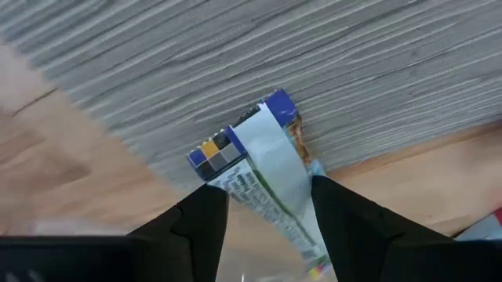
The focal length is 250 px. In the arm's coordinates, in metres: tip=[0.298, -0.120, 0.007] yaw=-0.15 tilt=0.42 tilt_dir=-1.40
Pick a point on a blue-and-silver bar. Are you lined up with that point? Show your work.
Blue-and-silver bar: pixel (259, 168)
Going straight down, the gripper lands at: (276, 187)
Offset right in the image ≈ -0.009 m
Offset up in the image ≈ 0.019 m
Image right, in the arm's axes = (cos(yaw), sin(yaw)) = (cos(-0.15), sin(-0.15)) = (0.989, -0.149)
Image up, in the arm's axes = (-sin(yaw), cos(yaw)) = (0.149, 0.989)
Move = offset right × image right + offset up × image up = -0.009 × (0.989, -0.149) + 0.019 × (0.149, 0.989) = (-0.006, 0.020) m
Goal = tip + move = (0.298, -0.120) + (-0.006, 0.020) = (0.292, -0.100) m
Length of the move = √((-0.006)² + 0.020²) = 0.021 m
Lined up (within 0.02 m)? 0.021 ≥ 0.02, so no
